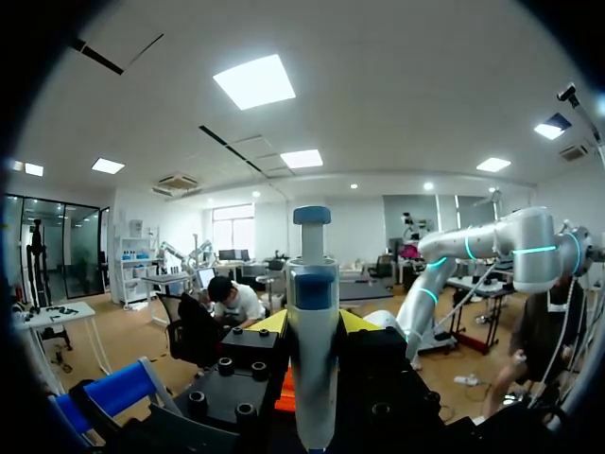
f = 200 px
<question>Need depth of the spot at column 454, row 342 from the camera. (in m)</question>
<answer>The camera is separated from the spot at column 454, row 342 by 1.618 metres.</answer>
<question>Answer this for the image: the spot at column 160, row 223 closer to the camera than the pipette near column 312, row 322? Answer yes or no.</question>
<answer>No.</answer>
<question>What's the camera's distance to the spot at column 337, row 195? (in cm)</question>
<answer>Looking through the camera, the spot at column 337, row 195 is about 528.7 centimetres away.</answer>
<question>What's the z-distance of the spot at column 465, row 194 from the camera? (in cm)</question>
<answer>Relative to the camera, the spot at column 465, row 194 sits at a depth of 464.2 centimetres.</answer>
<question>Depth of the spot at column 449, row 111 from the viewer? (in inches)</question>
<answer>In camera coordinates, the spot at column 449, row 111 has a depth of 59.9 inches.</answer>
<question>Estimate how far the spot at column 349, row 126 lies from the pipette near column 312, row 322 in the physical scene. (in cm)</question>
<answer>The straight-line distance between the pipette near column 312, row 322 and the spot at column 349, row 126 is 253.4 centimetres.</answer>
